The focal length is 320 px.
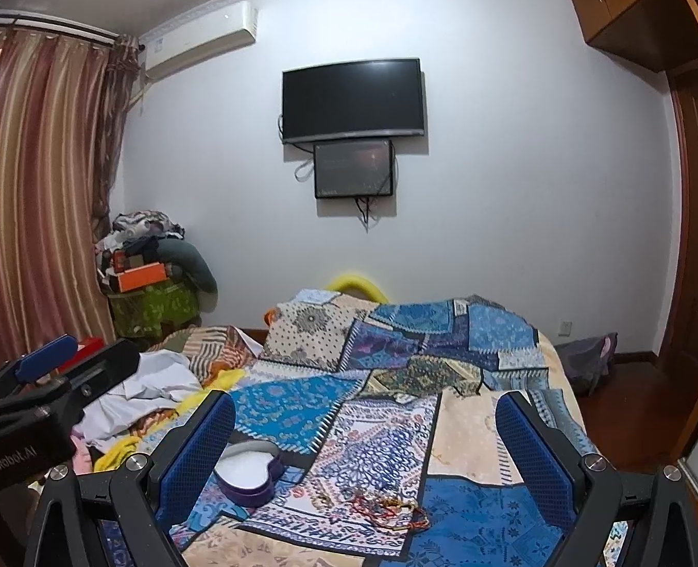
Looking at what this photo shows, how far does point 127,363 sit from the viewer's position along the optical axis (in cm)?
12.0

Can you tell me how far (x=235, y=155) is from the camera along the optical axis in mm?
1700

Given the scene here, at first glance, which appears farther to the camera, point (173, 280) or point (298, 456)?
point (173, 280)

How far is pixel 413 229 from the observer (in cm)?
161.3

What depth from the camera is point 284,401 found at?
529mm

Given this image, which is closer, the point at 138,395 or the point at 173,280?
the point at 138,395

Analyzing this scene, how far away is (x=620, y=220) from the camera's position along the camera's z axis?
1.33m

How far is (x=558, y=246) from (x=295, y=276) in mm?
1498

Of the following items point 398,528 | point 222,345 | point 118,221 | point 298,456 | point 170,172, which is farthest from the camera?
point 170,172

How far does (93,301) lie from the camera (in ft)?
4.78

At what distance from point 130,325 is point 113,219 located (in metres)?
0.89

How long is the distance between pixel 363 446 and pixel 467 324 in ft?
2.07

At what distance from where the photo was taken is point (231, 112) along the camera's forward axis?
1.64 metres

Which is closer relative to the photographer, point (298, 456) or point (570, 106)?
point (298, 456)

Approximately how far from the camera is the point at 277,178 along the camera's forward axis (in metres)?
1.69

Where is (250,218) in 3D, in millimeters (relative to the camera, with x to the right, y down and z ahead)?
(-575, -385, 1770)

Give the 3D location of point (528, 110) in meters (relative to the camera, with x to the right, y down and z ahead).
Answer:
(0.944, -0.951, 1.327)

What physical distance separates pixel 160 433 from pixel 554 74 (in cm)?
222.7

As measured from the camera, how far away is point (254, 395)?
0.53 metres

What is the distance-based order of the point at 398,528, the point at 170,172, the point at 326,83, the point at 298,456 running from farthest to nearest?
the point at 170,172 → the point at 326,83 → the point at 298,456 → the point at 398,528

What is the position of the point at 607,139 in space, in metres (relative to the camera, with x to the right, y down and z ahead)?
(1.468, -0.878, 1.239)

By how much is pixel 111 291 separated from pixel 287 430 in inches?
64.61

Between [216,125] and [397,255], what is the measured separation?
1.37 metres
